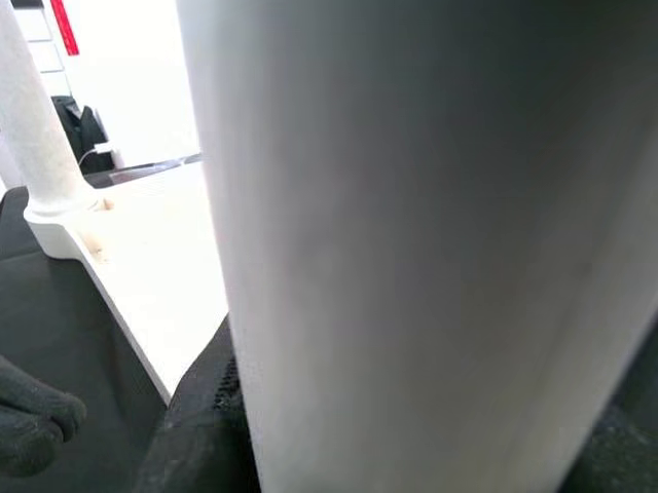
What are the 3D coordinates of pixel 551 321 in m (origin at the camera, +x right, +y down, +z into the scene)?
(0.029, 0.010, 0.053)

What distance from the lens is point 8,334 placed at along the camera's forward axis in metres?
0.274

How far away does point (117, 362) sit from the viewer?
25.3 centimetres

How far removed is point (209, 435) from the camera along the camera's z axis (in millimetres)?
62

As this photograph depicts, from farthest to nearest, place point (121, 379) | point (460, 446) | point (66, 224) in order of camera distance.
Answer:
1. point (66, 224)
2. point (121, 379)
3. point (460, 446)

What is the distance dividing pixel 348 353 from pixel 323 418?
13 mm

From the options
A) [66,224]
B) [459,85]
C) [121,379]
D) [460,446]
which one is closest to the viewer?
[459,85]

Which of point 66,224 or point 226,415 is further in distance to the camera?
point 66,224

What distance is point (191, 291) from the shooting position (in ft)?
0.929

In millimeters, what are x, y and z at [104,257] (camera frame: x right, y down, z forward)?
(-173, 12, 319)

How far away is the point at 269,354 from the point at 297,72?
4.0 centimetres

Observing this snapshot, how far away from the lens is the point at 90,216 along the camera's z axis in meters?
0.346

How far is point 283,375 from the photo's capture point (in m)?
0.063

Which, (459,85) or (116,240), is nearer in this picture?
(459,85)

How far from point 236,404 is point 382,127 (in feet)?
0.160

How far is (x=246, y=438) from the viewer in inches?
2.62

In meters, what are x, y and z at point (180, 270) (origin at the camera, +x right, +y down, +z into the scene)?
(-0.108, 0.021, 0.303)

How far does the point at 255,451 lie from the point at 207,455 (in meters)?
0.010

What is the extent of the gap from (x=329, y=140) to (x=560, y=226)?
0.028m

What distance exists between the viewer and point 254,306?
0.200 ft

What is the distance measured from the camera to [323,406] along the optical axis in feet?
0.204

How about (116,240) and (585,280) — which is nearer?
(585,280)

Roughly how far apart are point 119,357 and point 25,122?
21.7cm
